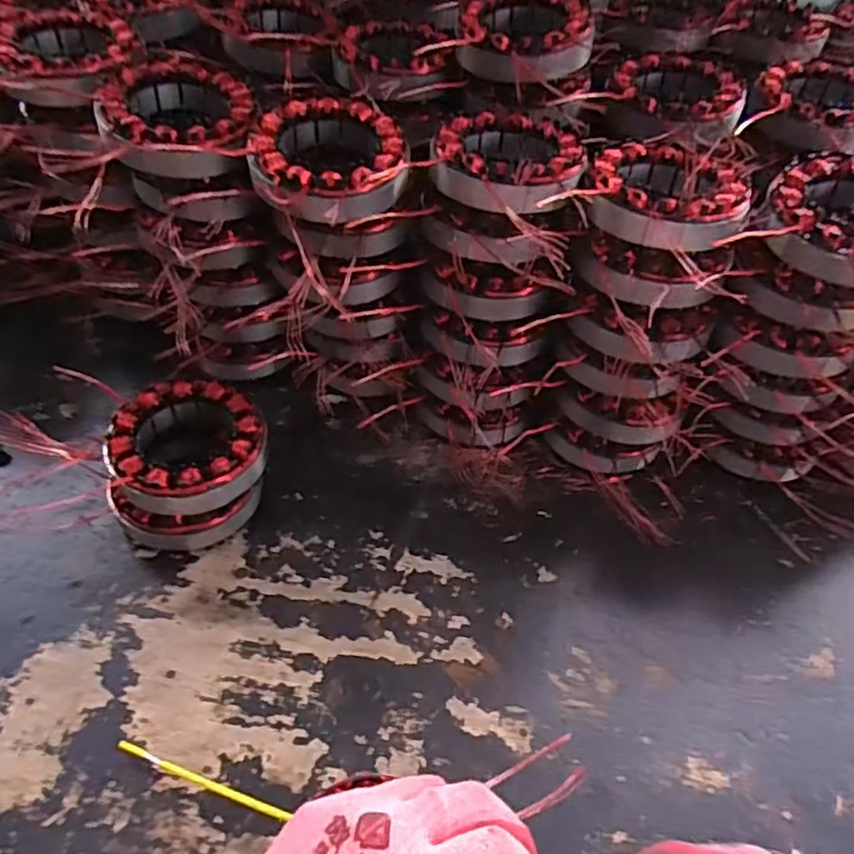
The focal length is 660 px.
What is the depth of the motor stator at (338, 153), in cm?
37.0
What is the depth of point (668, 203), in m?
0.352
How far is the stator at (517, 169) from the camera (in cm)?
37.6
